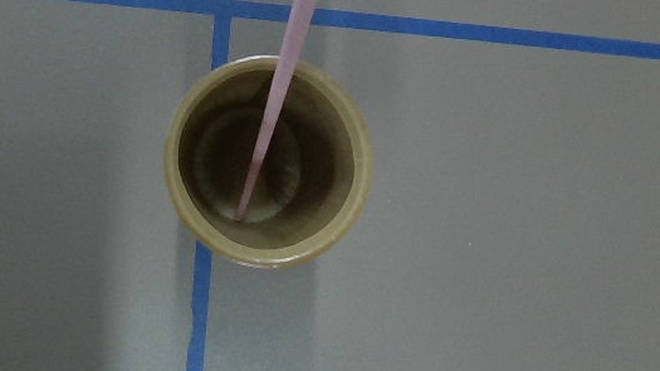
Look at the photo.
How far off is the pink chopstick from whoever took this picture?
206 mm
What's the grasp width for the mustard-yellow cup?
80 mm
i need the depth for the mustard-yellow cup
230 mm
